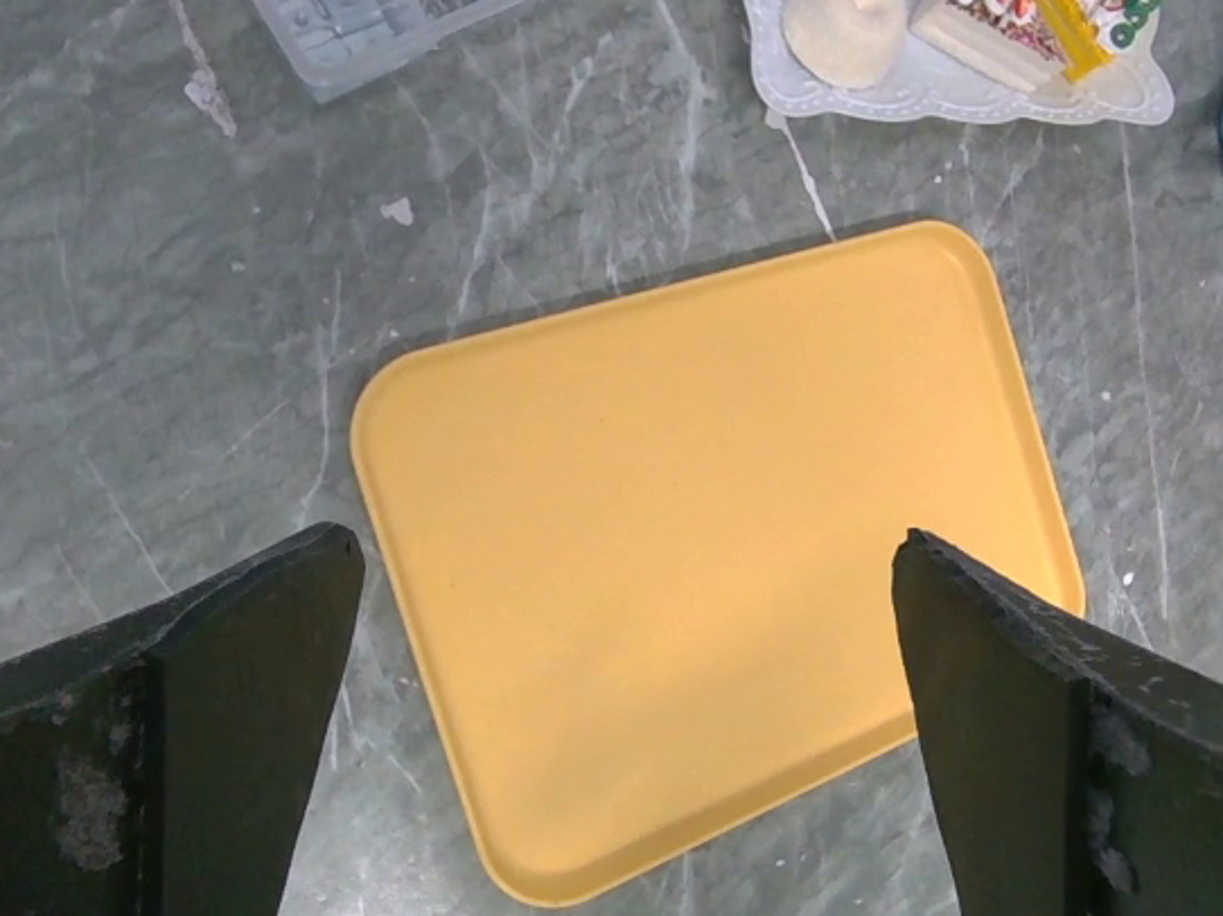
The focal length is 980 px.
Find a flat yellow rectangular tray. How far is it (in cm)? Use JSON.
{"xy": [702, 562], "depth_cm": 41.6}
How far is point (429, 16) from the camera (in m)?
0.35
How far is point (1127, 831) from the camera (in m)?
0.07
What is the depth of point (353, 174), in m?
0.38
